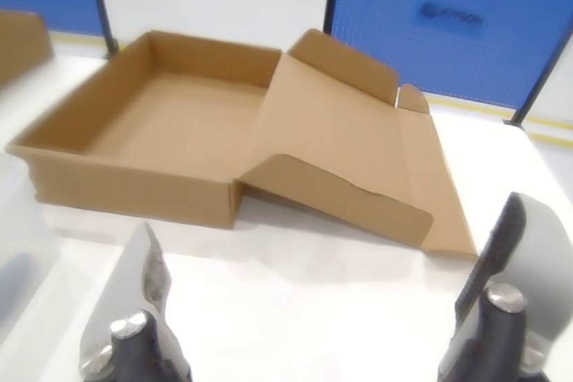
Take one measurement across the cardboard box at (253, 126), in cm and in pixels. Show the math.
Real span: about 48.9 cm
Endpoints: (62, 104), (440, 149)
Apparent span = sqrt((440 - 62)^2 + (149 - 104)^2) = 381 px
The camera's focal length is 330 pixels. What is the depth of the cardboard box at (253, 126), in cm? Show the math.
Distance = focal length * real span / apparent span = 330 * 48.9 / 381 = 42.4 cm
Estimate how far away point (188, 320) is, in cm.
27.3
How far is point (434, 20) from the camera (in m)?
2.057
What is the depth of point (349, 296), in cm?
30.9
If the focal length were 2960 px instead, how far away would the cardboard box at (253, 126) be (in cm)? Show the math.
Distance = focal length * real span / apparent span = 2960 * 48.9 / 381 = 379.9 cm
